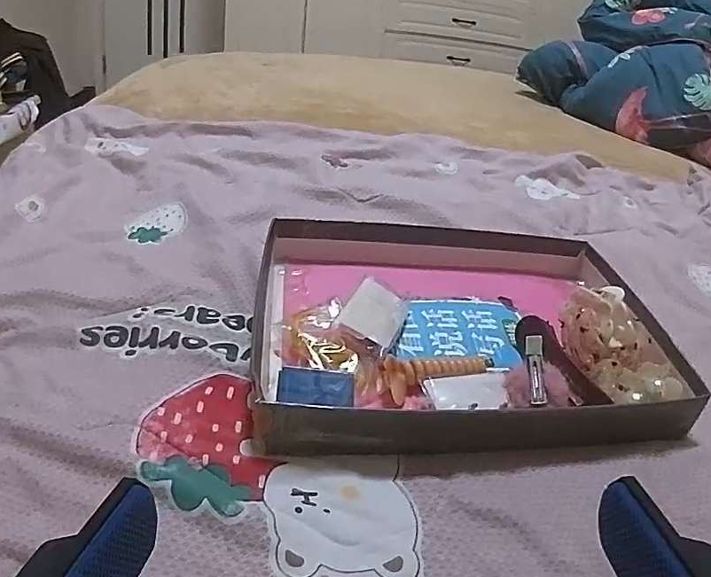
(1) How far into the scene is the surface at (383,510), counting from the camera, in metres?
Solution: approx. 0.264 metres
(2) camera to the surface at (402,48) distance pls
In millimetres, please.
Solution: approx. 2621 millimetres
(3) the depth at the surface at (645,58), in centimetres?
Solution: approx. 118.2 centimetres
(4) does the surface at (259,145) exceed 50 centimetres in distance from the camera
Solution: yes
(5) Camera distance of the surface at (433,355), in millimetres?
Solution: approx. 385 millimetres
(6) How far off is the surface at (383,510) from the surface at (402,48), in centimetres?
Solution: approx. 272.8 centimetres
